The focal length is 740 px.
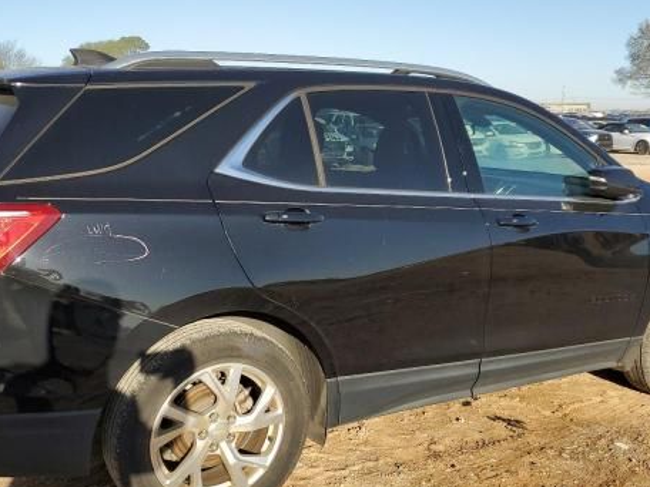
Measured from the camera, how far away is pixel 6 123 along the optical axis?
8.70 feet

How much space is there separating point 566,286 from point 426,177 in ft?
3.10

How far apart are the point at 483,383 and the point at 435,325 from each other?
0.50 m

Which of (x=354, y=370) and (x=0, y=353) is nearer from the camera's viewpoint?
(x=0, y=353)

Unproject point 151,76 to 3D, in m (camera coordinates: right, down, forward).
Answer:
(-0.68, -0.66, 2.91)

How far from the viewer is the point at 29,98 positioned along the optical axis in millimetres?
2663

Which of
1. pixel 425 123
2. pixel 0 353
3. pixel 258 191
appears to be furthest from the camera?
pixel 425 123

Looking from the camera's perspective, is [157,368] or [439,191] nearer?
[157,368]

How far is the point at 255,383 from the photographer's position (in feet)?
9.61

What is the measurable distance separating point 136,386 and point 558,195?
2322 mm

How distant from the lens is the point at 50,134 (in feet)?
8.65

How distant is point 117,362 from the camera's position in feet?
8.53

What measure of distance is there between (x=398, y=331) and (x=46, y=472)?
58.9 inches

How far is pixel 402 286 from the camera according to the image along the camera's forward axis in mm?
3147

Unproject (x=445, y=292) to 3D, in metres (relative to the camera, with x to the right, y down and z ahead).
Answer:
(0.53, 0.22, 3.27)

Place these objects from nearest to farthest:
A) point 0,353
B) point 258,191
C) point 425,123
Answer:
1. point 0,353
2. point 258,191
3. point 425,123

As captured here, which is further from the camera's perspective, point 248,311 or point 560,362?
point 560,362

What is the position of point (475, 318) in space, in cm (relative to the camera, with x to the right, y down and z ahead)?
(69, 34, 340)

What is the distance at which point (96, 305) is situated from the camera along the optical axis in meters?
2.53

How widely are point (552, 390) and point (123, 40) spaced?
151ft

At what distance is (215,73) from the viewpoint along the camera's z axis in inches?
119

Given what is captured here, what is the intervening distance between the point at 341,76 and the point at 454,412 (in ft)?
6.48

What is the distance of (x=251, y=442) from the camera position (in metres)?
3.00
